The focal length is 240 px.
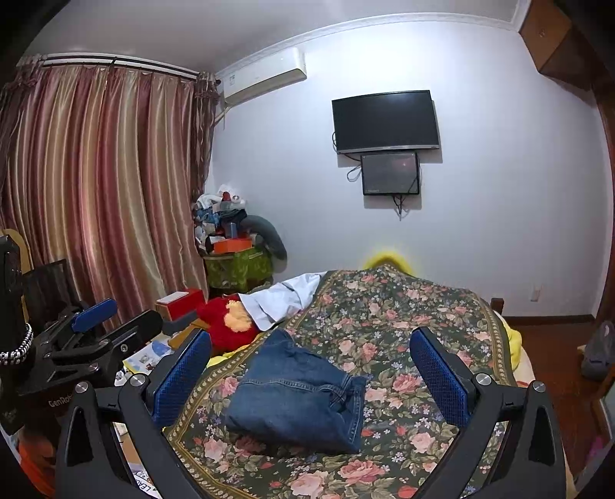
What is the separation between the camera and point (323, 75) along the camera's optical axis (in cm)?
150.2

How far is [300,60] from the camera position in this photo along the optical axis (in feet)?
4.780

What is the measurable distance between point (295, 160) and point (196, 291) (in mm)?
1263

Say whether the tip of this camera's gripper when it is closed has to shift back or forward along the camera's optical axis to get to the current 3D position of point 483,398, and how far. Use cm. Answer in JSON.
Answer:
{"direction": "back", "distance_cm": 7.4}

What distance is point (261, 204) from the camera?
81.18 inches

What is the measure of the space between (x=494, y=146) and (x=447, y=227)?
0.727 m

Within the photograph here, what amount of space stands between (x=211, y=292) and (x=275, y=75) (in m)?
1.989

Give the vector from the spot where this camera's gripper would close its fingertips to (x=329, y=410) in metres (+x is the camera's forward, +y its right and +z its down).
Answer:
(0.198, 0.032, 0.209)

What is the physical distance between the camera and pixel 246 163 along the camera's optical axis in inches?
79.68

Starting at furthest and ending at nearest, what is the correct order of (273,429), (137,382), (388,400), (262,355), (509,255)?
(509,255)
(262,355)
(388,400)
(273,429)
(137,382)

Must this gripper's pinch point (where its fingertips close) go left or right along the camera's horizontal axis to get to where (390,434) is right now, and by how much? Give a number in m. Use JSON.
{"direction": "right", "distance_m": 0.142}

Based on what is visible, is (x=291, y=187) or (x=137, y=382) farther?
(x=291, y=187)

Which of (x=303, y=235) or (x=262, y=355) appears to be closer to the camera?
(x=262, y=355)

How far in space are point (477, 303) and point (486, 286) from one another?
0.967 meters

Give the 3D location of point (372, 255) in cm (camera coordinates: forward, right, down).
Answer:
(175.7, 47.8, -2.8)

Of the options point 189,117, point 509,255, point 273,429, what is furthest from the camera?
point 189,117

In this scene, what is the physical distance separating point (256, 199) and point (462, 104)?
1895mm

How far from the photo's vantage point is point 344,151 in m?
1.575

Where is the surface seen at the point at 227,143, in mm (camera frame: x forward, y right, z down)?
(2064, -821, -1160)

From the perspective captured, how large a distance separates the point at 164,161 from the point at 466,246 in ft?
8.163

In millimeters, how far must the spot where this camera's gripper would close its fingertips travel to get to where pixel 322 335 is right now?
618

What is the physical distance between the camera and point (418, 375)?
1.516ft

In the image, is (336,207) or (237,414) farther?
(336,207)

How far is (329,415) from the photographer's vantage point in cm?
31.5

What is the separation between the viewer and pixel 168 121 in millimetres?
1584

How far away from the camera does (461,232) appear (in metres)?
1.409

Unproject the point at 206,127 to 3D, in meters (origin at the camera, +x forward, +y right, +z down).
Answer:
(1.954, -1.037, -1.333)
